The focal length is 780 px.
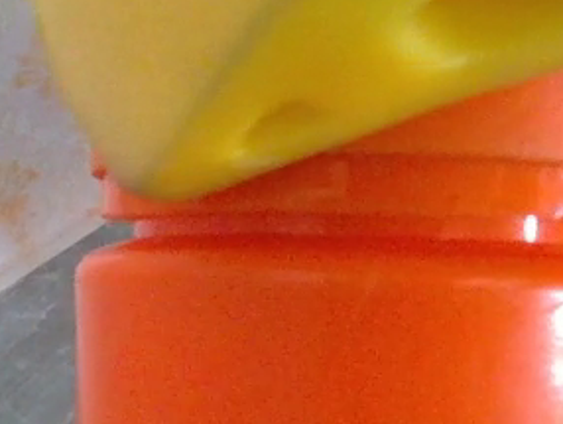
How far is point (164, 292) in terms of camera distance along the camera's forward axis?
5.7 centimetres

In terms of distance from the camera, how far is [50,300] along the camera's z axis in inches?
19.81

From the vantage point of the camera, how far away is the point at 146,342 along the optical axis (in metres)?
0.058

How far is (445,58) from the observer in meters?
0.043

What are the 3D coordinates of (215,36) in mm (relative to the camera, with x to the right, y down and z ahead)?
(-4, -10, 47)

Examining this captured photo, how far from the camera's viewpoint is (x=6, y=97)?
532 millimetres

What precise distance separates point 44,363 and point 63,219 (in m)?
0.155

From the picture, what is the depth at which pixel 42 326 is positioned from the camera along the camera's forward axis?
485 millimetres

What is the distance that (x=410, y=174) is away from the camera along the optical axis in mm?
54

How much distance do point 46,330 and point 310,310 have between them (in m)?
0.457

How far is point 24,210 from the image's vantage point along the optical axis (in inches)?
22.20

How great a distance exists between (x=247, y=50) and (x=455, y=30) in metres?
0.012

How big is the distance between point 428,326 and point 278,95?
18 millimetres

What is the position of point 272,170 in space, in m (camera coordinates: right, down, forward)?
(-0.001, -0.003, 0.055)

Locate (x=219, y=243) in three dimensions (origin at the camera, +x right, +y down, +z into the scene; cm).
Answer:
(-0.5, 0.2, 5.9)

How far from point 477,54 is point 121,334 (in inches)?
1.34

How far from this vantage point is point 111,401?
0.061m
